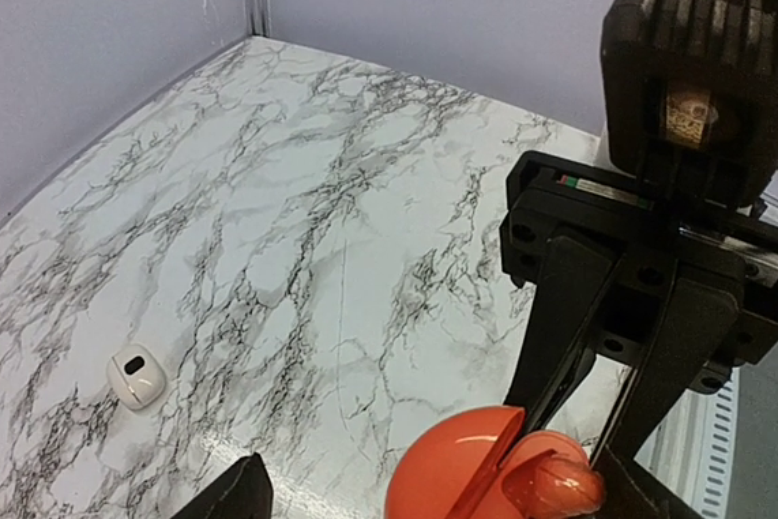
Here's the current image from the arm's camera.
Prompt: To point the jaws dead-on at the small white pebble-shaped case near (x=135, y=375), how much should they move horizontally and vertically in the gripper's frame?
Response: 23.2 cm left and 13.4 cm down

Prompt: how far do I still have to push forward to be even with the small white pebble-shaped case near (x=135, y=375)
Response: Approx. 17.1 cm

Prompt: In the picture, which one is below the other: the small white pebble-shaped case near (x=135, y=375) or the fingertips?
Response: The fingertips

